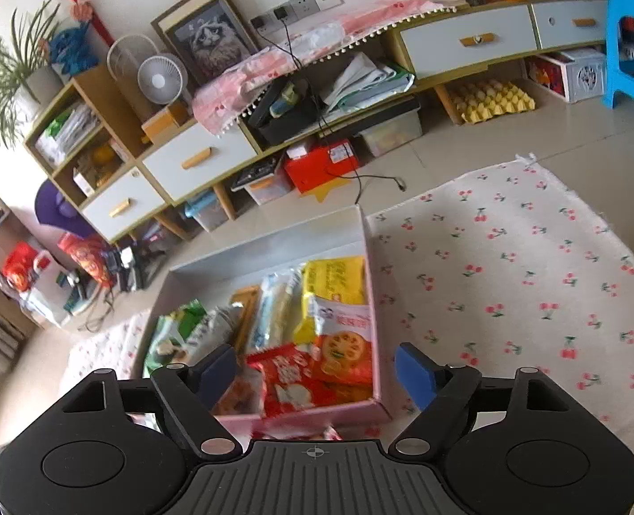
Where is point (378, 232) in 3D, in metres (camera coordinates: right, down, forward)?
(0.063, -0.026, 0.337)

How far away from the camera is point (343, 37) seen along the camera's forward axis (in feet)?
2.57

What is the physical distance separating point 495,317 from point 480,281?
0.120 ft

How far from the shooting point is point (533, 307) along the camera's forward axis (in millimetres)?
207

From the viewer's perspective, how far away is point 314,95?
939 millimetres

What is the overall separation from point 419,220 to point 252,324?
0.631 feet

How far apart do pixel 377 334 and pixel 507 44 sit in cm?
105.0

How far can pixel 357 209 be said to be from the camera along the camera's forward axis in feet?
1.01

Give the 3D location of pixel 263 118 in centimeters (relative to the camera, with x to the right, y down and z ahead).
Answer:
(-15.7, -41.1, 91.1)

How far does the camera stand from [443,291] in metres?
0.26

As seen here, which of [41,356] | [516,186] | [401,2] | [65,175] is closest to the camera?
[516,186]

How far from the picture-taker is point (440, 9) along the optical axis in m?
0.69

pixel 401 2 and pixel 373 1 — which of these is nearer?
pixel 401 2

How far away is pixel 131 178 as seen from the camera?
39.81 inches

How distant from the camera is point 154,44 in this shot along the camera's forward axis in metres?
0.89

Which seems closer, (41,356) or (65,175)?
(65,175)

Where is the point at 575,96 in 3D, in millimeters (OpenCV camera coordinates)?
(905, -577, 799)

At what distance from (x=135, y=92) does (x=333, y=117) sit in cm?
69.5

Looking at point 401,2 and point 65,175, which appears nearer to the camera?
point 401,2

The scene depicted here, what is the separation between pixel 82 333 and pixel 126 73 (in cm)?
113.7

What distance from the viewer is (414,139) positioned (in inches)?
40.58

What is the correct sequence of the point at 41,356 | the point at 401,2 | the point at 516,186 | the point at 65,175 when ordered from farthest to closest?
the point at 41,356 → the point at 65,175 → the point at 401,2 → the point at 516,186

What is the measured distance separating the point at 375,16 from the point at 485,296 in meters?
0.90
